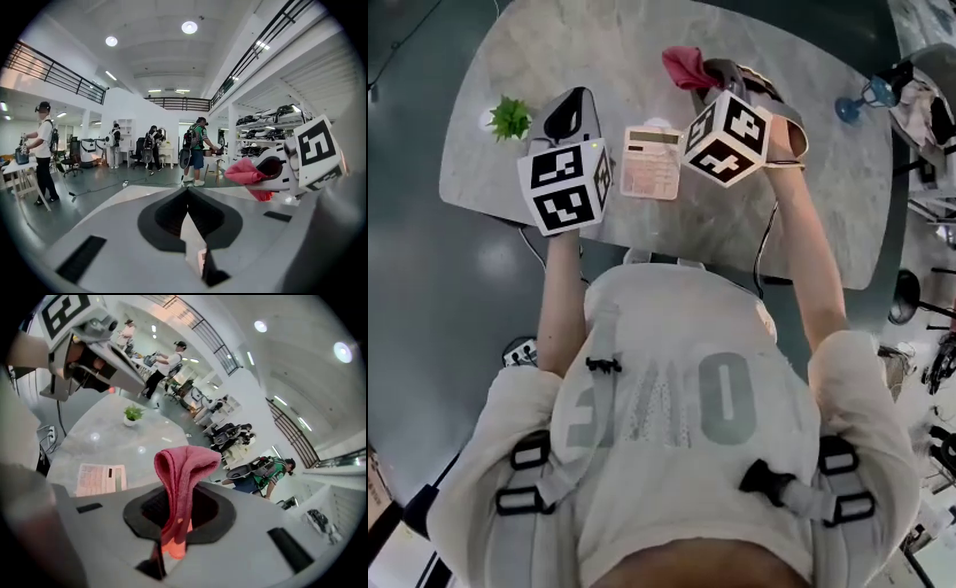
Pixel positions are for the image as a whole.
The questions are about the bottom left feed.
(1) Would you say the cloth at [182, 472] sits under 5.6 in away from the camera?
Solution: Yes.
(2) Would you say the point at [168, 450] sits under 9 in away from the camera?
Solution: Yes.
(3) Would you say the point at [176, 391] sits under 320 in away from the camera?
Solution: Yes.
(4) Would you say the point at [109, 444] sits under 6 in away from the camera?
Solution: No.
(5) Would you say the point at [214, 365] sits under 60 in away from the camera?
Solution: No.
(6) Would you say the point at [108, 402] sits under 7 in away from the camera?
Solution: No.
